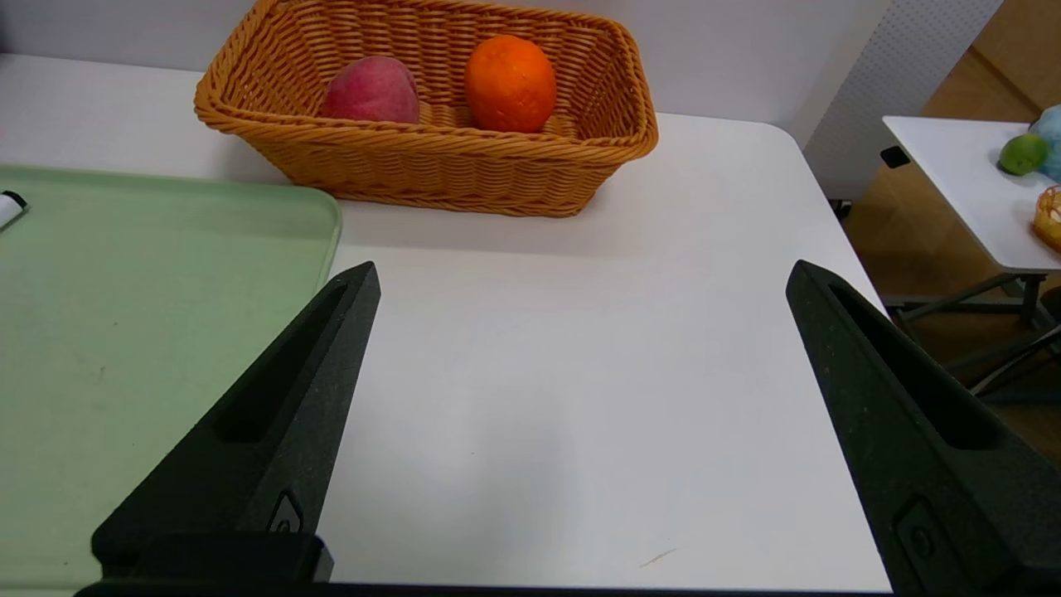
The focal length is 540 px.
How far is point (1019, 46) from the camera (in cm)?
246.8
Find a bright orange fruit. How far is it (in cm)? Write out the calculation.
Pixel: (510, 77)
Edge pixels: (464, 83), (555, 83)
Span in the image = 555 - 464 = 91 px
Actual span ~ 7.0 cm
Depth = focal length * actual span / span in the image = 540 * 7.0 / 91 = 41.5 cm
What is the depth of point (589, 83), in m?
0.469
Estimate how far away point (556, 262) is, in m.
0.393
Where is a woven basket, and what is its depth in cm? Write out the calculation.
Pixel: (440, 164)
Edge pixels: (202, 79), (655, 125)
Span in the image = sqrt((655 - 202)**2 + (125 - 79)**2) = 455 px
Actual span ~ 29.2 cm
Depth = focal length * actual span / span in the image = 540 * 29.2 / 455 = 34.7 cm
